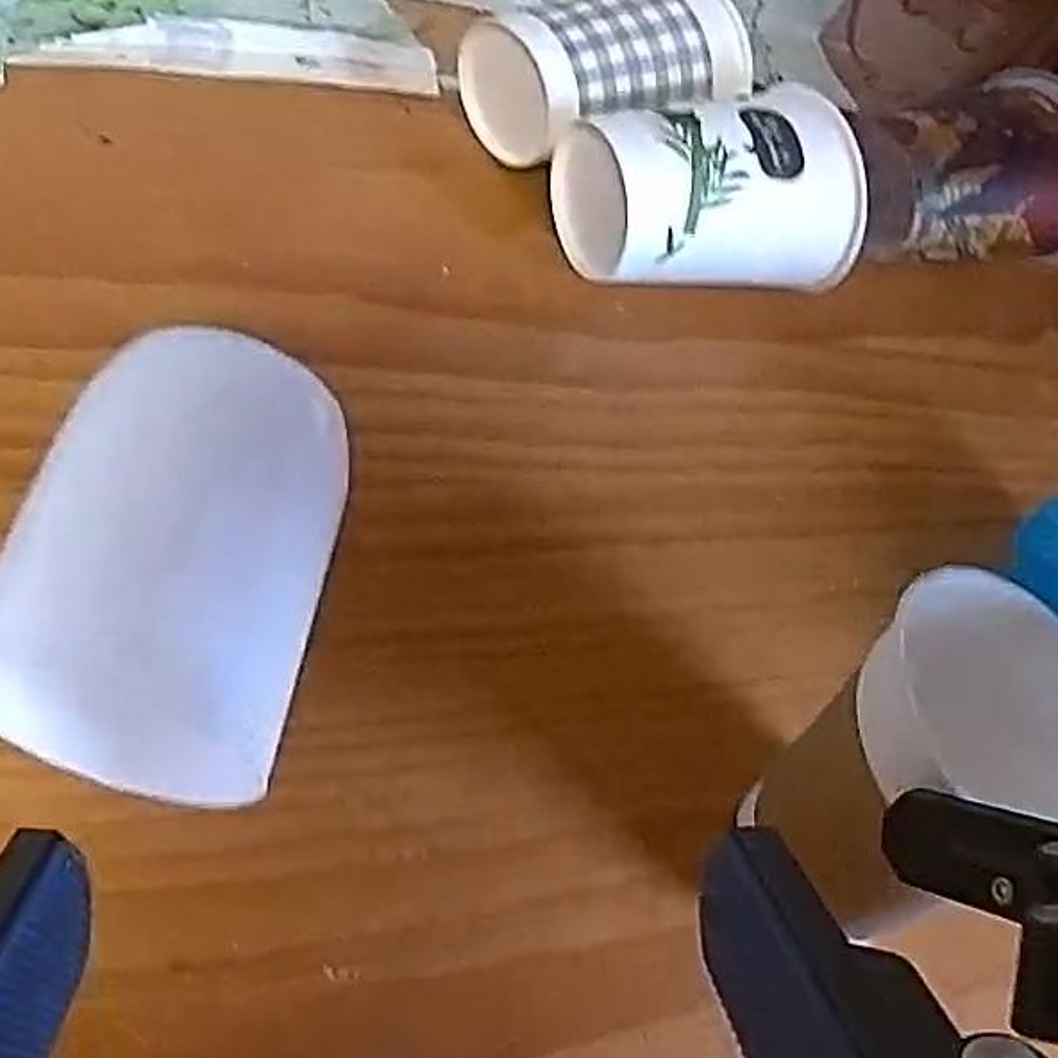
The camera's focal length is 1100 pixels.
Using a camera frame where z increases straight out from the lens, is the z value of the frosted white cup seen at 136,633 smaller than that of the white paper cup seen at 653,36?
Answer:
yes
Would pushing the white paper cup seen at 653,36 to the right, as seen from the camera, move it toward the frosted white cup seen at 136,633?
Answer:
no
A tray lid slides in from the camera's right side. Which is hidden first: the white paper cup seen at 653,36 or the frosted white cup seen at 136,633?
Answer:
the white paper cup
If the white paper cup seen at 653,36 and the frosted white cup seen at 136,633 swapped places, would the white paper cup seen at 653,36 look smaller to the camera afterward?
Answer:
no
